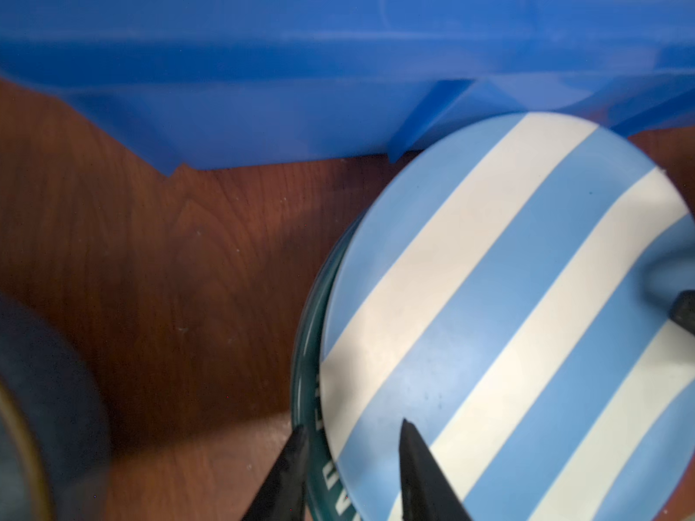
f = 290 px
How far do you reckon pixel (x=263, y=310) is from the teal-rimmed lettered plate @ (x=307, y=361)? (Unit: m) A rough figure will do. 0.04 meters
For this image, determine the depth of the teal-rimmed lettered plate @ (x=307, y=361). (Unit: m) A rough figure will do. Roughly 0.12 meters.
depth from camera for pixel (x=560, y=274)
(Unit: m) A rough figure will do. Roughly 0.13 meters.
